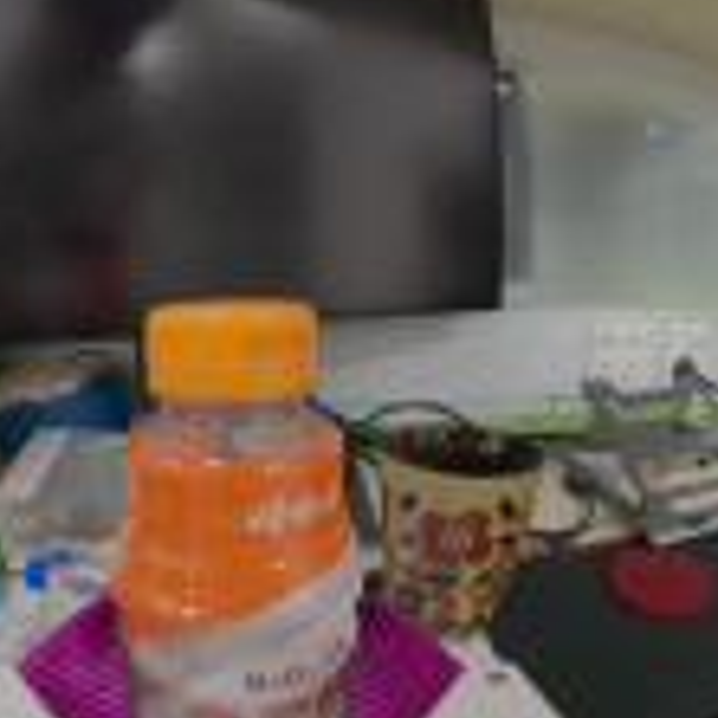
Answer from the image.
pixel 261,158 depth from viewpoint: 40.1 centimeters
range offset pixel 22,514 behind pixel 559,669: 5.2 centimeters
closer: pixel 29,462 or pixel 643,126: pixel 29,462
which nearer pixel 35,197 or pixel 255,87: pixel 35,197
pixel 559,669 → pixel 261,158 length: 39.3 centimeters
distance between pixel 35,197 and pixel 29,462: 19.4 centimeters
